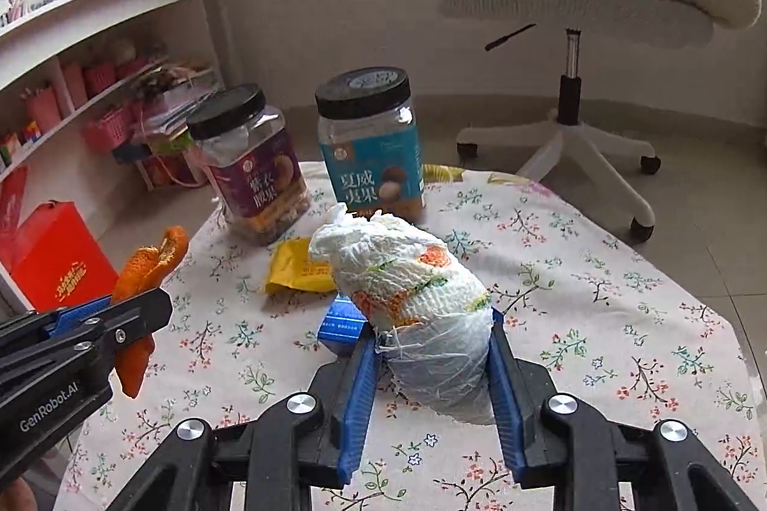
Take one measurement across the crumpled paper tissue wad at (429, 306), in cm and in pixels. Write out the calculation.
Actual span ≈ 3.5 cm
Opposite edges: (379, 340), (475, 277)
Span in pixels = √((475 - 379)² + (340 - 277)²) = 115 px
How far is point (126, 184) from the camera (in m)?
1.060
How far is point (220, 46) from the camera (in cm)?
100.0
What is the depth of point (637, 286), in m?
0.351
